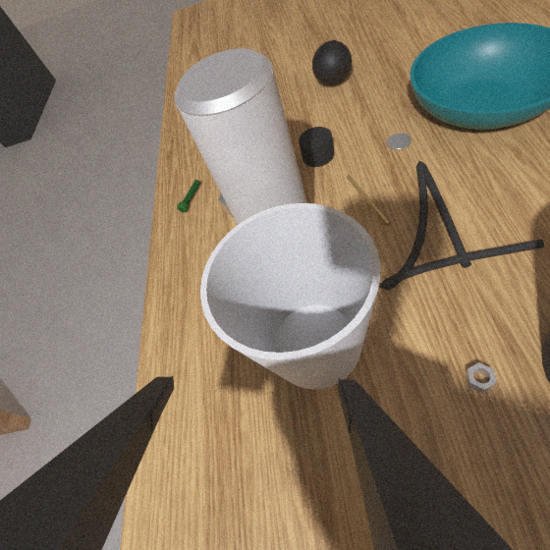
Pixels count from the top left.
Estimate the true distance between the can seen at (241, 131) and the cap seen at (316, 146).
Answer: Roughly 142 mm in a straight line.
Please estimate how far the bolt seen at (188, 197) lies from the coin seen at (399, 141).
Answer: ~192 mm
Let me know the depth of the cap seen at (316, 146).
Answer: That's 312 mm.
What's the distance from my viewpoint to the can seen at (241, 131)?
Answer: 185 mm or so.
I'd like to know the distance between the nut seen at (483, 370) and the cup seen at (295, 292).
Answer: approx 115 mm
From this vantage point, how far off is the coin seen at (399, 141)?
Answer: Roughly 317 mm from the viewpoint.
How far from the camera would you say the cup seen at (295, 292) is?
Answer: About 240 mm from the camera.
